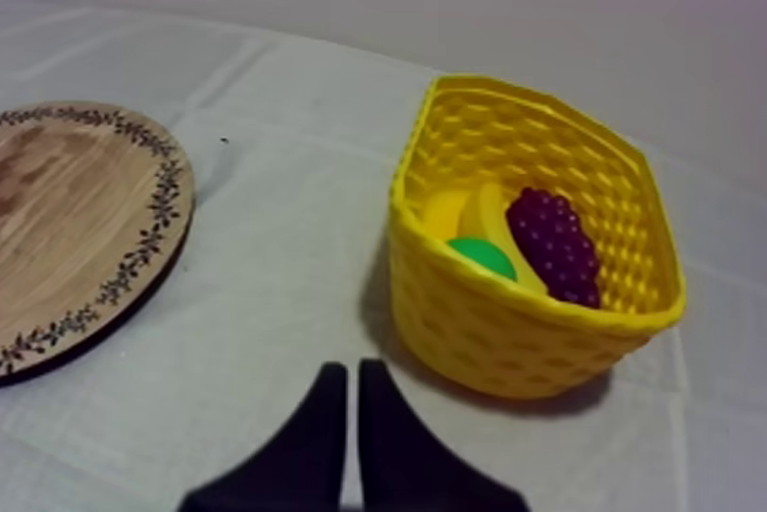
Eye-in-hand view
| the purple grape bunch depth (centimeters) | 37 |
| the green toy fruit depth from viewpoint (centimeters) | 32 |
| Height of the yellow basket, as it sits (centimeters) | 11 |
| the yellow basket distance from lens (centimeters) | 26 |
